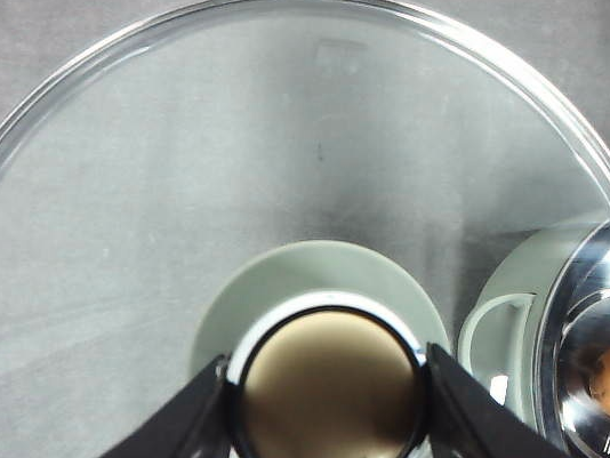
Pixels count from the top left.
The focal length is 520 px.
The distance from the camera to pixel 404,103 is 18.1 in.
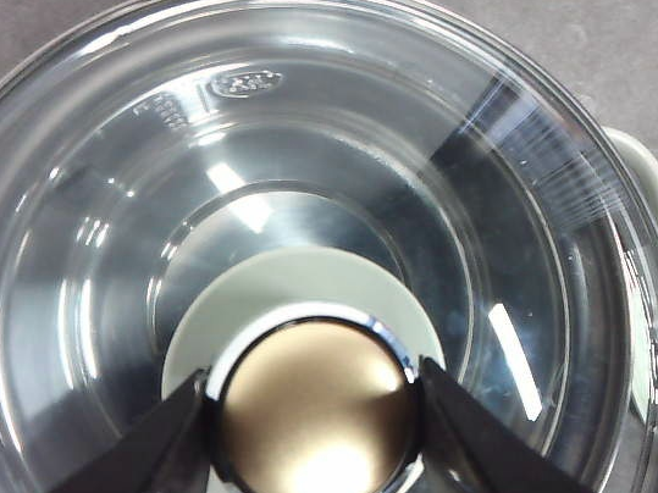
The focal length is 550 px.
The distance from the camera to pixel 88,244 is 9.0 in.
